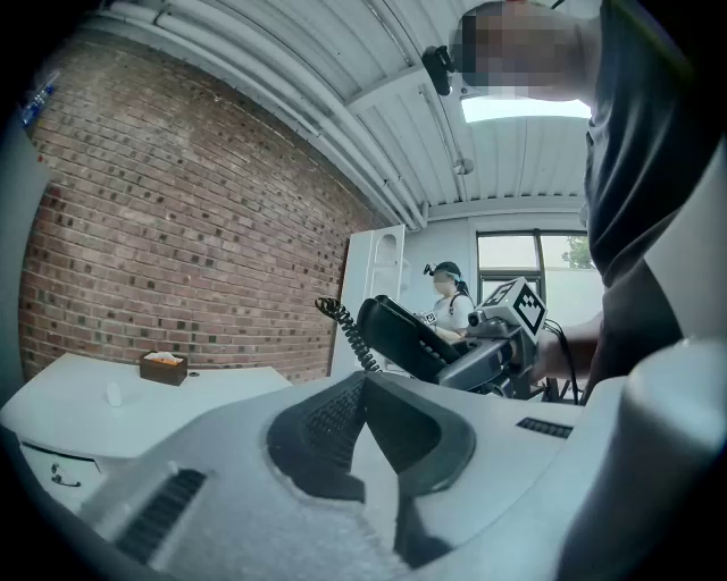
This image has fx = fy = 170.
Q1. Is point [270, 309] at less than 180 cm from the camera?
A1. Yes

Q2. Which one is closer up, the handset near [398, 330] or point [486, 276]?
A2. The handset near [398, 330]

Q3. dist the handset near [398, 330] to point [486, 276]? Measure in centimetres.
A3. 266.1 cm

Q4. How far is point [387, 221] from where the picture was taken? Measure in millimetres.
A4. 2392 mm

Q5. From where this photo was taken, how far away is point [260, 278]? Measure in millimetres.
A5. 1008 mm

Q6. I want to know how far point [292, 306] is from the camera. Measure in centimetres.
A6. 120.8 cm

